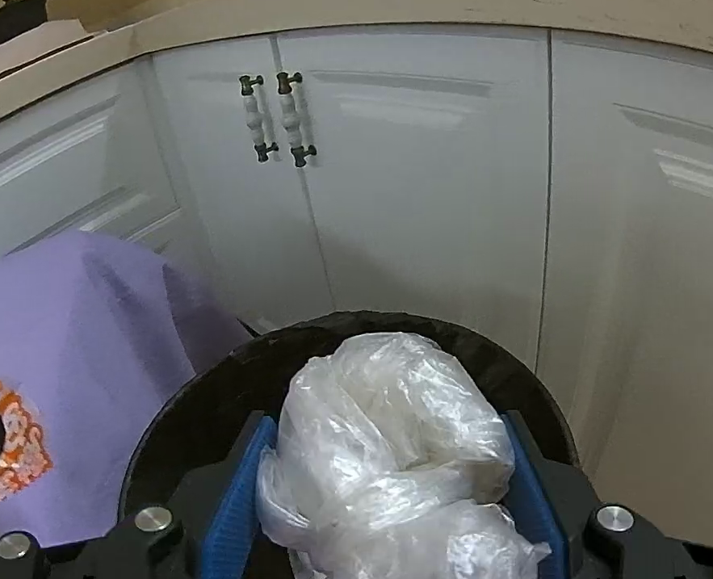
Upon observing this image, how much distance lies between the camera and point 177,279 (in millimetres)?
510

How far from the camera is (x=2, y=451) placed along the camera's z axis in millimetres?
128

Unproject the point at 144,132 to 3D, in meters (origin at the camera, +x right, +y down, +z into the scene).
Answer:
(-0.399, -0.293, 0.839)

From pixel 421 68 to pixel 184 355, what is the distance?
36.3 cm

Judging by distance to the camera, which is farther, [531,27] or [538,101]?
[538,101]

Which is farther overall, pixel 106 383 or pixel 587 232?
pixel 587 232

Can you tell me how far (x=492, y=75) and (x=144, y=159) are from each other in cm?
71.8

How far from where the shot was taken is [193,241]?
1012 mm

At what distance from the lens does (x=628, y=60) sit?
0.27 meters

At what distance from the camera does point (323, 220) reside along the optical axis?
0.66m

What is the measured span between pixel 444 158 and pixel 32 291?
385mm

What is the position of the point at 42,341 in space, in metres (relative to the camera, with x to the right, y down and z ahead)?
(-0.214, 0.034, 0.289)

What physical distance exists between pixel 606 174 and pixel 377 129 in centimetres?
24.2

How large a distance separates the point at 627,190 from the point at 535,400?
0.18 meters

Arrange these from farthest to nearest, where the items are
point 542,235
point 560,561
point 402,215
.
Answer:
1. point 402,215
2. point 542,235
3. point 560,561

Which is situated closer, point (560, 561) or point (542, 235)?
point (560, 561)

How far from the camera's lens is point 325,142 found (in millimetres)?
567

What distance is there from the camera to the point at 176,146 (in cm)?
88.3

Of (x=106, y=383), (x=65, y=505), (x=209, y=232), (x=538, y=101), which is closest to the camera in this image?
(x=65, y=505)

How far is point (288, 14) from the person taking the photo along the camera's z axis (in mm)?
461

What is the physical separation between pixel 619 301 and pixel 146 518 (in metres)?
0.40

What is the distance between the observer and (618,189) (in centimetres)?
33.4

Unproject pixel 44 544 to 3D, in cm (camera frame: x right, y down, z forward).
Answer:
(-13.9, 11.0, 16.6)
